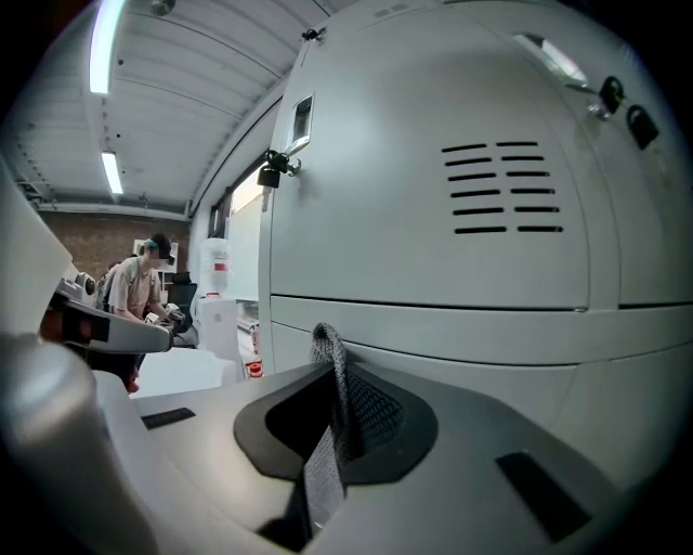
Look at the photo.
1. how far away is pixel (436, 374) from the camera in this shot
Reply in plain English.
I'd say 3.3 inches.
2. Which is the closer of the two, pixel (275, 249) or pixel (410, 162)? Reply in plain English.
That's pixel (410, 162).
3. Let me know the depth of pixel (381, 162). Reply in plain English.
4.1 inches, roughly.
